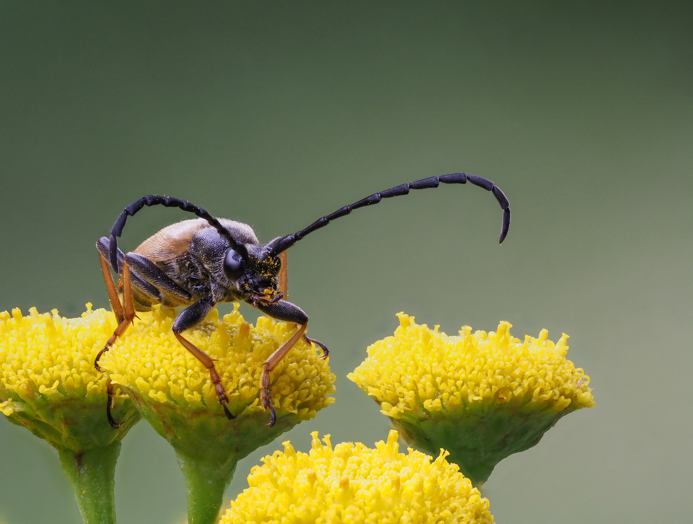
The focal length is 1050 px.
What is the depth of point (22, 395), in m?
0.039
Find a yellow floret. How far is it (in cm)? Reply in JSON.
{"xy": [469, 370], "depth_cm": 3.9}
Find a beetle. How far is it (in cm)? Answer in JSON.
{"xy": [222, 273], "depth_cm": 4.1}
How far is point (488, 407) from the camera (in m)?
0.040
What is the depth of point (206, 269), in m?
0.042
